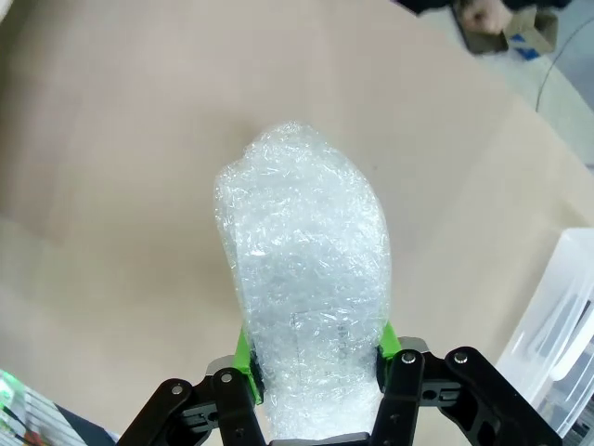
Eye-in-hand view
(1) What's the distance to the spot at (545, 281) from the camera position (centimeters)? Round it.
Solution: Approximately 38 centimeters
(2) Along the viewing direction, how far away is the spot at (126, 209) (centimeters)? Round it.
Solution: Approximately 29 centimeters
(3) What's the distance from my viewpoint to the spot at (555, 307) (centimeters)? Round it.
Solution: Approximately 39 centimeters
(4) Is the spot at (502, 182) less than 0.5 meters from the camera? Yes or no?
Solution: Yes
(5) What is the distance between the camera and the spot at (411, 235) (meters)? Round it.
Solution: Approximately 0.34 meters
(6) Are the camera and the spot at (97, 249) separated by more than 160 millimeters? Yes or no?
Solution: Yes
